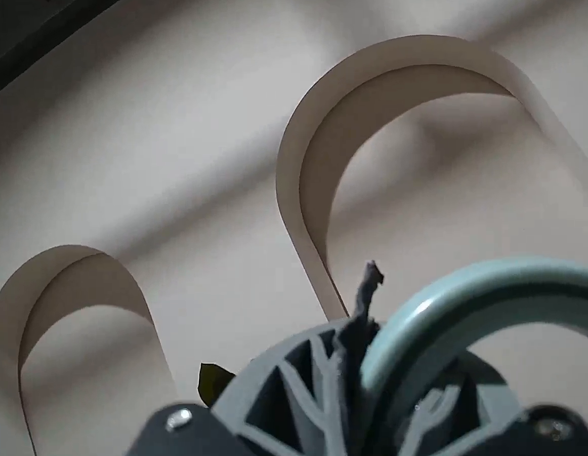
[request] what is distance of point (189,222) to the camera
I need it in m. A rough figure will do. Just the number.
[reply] 1.7
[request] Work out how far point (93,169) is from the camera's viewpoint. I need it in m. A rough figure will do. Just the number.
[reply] 1.9
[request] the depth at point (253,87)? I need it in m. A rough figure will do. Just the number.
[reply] 1.7
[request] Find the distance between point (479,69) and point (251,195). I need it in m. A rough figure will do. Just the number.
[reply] 0.8
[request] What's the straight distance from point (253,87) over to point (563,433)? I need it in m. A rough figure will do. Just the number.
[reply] 1.7
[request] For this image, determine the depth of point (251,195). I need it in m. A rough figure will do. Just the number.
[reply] 1.6
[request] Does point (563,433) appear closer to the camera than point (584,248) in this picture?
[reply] yep
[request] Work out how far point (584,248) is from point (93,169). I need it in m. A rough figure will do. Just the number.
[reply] 1.7
